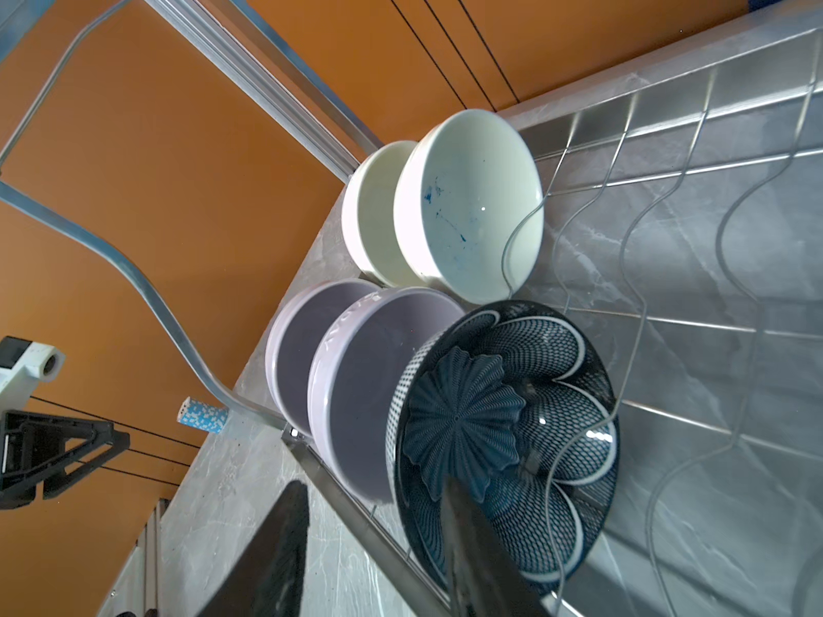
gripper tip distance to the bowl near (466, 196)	224 millimetres.
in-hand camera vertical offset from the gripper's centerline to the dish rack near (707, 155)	Up 67 millimetres.
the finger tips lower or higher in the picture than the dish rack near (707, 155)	Lower.
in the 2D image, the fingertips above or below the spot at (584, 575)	Above.
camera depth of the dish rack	223 millimetres.
